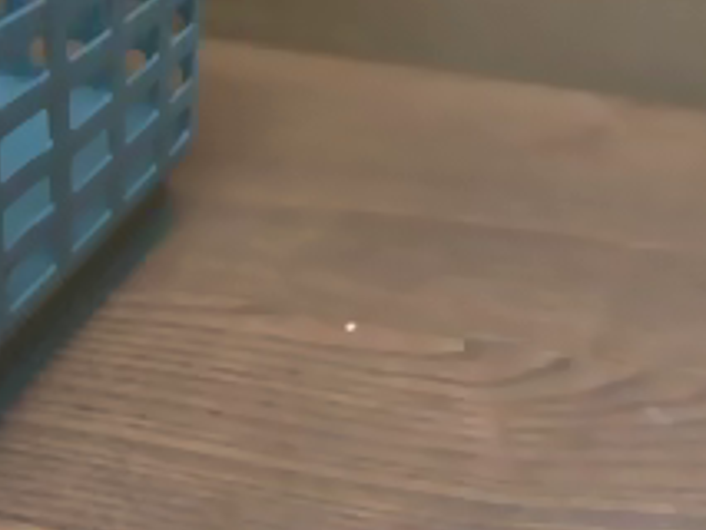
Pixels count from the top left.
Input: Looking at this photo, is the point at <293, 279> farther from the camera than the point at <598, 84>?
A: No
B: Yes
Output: A
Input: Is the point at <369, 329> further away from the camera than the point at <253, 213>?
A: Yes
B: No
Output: B
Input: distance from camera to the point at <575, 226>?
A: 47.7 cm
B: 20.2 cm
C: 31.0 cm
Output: A
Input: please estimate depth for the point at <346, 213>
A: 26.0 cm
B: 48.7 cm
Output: B
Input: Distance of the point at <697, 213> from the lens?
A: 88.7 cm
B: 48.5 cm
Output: B
